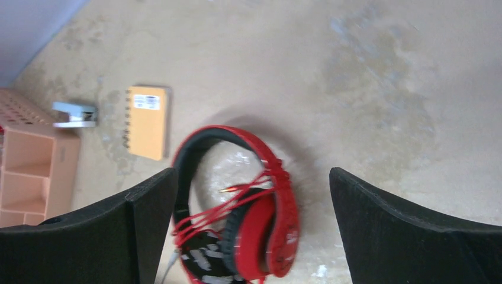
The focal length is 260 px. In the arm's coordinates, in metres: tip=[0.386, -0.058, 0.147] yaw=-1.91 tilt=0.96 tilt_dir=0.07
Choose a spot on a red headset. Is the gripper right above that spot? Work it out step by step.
Red headset: at (234, 257)
Spot straight below the gripper: (320, 154)
Offset right in the picture ≈ -0.056 m
Offset up in the picture ≈ -0.091 m
Picture right, in the arm's axes = (cos(yaw), sin(yaw)) = (cos(-1.91), sin(-1.91)) = (-0.333, -0.943)
Picture up, in the arm's axes = (-sin(yaw), cos(yaw)) = (0.943, -0.333)
Move = offset right × picture right + offset up × picture up = -0.056 × (-0.333, -0.943) + (-0.091) × (0.943, -0.333) = (-0.067, 0.083) m
New position = tip + move = (0.386, -0.058) + (-0.067, 0.083) = (0.319, 0.025) m
Length of the move = √((-0.067)² + 0.083²) = 0.107 m
Lined up (within 0.02 m)? 0.107 ≥ 0.02, so no
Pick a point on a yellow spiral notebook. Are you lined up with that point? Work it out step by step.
Yellow spiral notebook: at (145, 137)
Spot straight below the gripper: (320, 154)
Offset right in the picture ≈ -0.264 m
Offset up in the picture ≈ 0.017 m
Picture right, in the arm's axes = (cos(yaw), sin(yaw)) = (cos(-1.91), sin(-1.91)) = (-0.333, -0.943)
Picture up, in the arm's axes = (-sin(yaw), cos(yaw)) = (0.943, -0.333)
Move = offset right × picture right + offset up × picture up = -0.264 × (-0.333, -0.943) + 0.017 × (0.943, -0.333) = (0.104, 0.243) m
New position = tip + move = (0.386, -0.058) + (0.104, 0.243) = (0.490, 0.185) m
Length of the move = √(0.104² + 0.243²) = 0.264 m
Lined up (within 0.02 m)? 0.264 ≥ 0.02, so no
